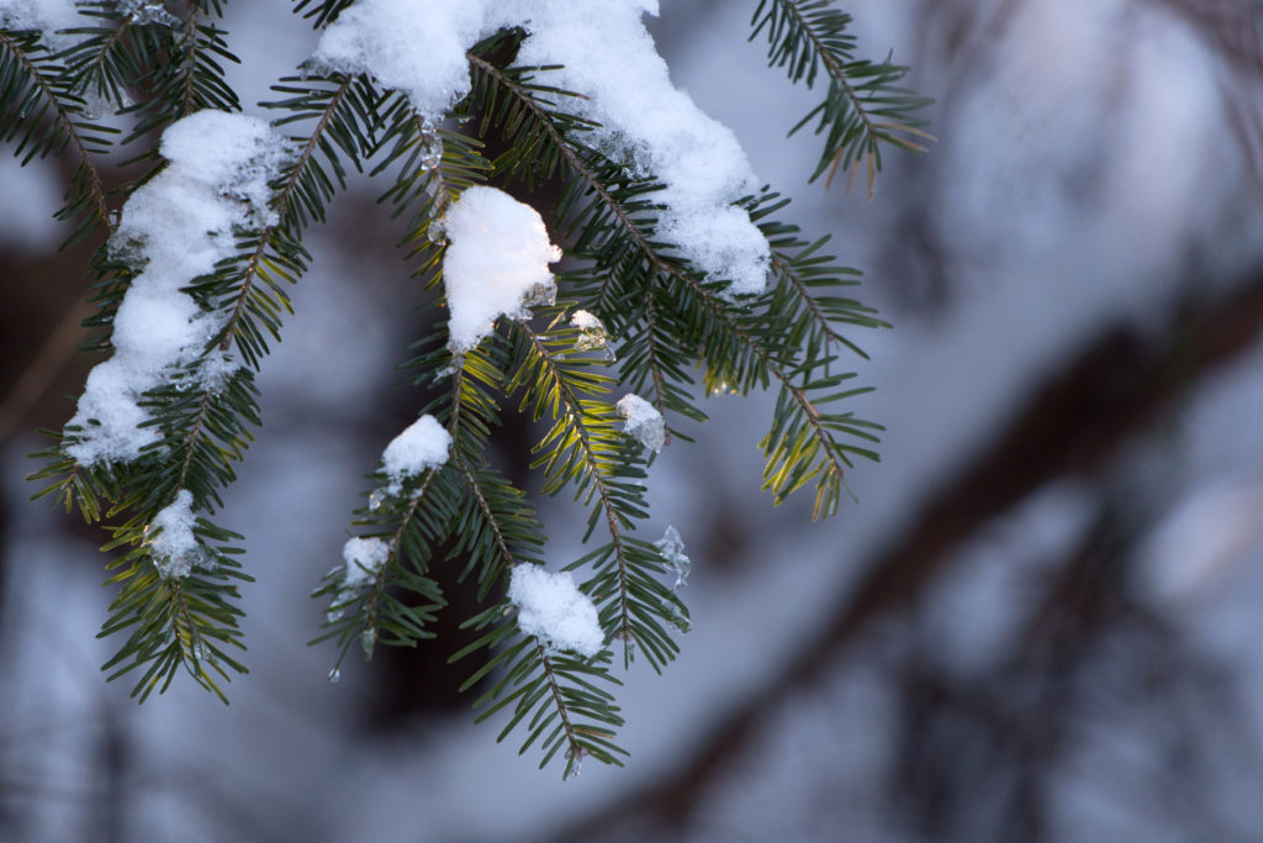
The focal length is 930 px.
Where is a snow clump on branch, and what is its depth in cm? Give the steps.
Pixel: (168, 264)
Endpoints: (95, 464), (239, 115)
Span in the image = sqrt((239 - 95)^2 + (464 - 115)^2) = 378 px
Actual span ≈ 12.0 cm
Distance = focal length * actual span / span in the image = 930 * 12.0 / 378 = 29.5 cm
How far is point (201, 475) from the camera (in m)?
0.305
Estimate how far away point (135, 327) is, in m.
0.293
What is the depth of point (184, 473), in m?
0.304
